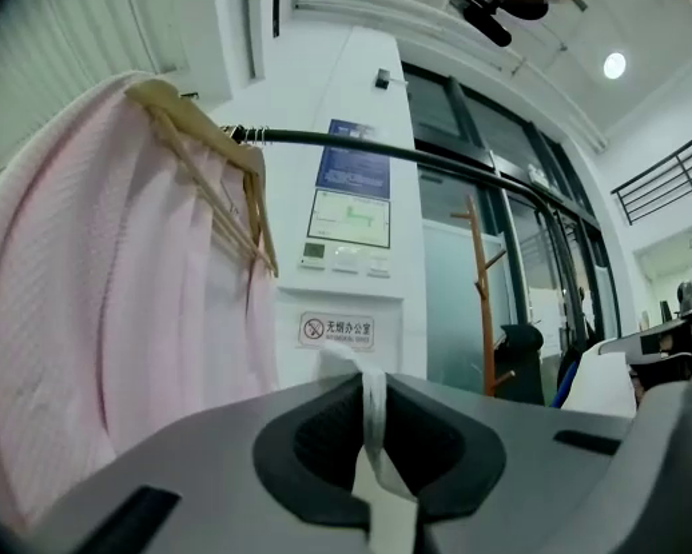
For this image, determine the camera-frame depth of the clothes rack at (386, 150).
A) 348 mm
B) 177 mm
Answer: A)
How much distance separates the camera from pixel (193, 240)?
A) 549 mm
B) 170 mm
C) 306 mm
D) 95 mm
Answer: B)
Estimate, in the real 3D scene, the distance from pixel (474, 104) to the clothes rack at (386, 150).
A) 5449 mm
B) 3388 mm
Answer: B)
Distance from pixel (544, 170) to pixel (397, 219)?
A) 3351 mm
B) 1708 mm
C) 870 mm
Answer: A)
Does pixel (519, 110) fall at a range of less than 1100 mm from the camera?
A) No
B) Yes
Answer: A)
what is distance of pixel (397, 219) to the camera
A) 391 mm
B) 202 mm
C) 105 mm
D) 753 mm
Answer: D)
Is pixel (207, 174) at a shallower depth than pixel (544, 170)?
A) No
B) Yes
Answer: B)
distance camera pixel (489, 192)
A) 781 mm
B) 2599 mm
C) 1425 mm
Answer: C)
